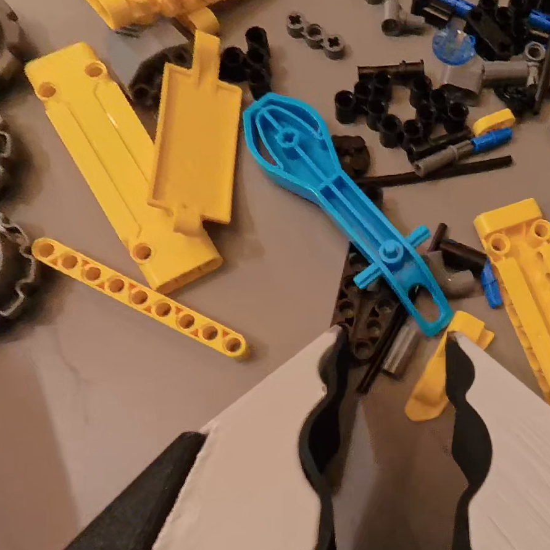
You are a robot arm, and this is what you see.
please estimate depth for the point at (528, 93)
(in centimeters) 17.9 cm
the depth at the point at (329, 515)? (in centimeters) 7.3 cm
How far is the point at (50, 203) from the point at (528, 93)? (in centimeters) 16.7 cm
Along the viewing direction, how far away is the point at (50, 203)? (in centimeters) 19.5 cm
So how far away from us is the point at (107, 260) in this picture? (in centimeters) 18.4 cm
